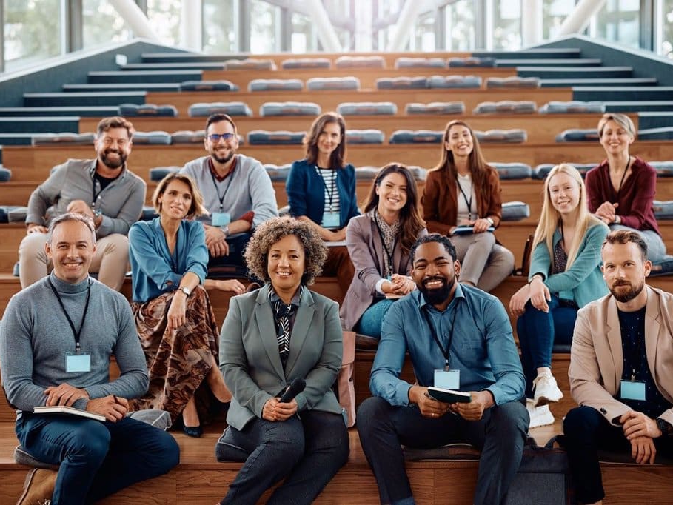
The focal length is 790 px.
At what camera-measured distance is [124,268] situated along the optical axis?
2853mm

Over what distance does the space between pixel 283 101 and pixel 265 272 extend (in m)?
3.20

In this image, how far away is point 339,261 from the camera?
9.62 feet

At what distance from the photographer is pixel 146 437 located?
2.14 metres

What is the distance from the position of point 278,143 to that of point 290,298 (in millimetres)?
2072

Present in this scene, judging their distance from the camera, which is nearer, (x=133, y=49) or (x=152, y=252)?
(x=152, y=252)

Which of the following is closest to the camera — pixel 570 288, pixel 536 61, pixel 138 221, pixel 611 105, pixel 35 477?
pixel 35 477

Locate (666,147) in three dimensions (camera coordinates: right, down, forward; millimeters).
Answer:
(1713, -543, 4086)

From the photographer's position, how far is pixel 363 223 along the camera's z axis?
279cm

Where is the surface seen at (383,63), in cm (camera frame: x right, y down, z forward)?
(37, -148, 618)

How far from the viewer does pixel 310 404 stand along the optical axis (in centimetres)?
218

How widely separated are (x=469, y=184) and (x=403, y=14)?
9.22 metres

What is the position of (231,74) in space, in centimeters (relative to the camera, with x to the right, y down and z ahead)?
(-82, -139, 617)

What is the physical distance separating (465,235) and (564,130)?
78.6 inches

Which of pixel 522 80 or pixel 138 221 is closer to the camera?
pixel 138 221

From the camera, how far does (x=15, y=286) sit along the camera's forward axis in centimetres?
298

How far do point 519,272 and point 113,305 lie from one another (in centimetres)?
157

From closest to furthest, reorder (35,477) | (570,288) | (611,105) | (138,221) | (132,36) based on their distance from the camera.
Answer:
(35,477)
(570,288)
(138,221)
(611,105)
(132,36)

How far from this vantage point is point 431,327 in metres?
2.26

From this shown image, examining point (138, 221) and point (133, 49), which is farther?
point (133, 49)

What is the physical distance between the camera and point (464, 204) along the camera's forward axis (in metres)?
3.11

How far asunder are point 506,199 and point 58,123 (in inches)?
114

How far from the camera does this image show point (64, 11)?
740 cm
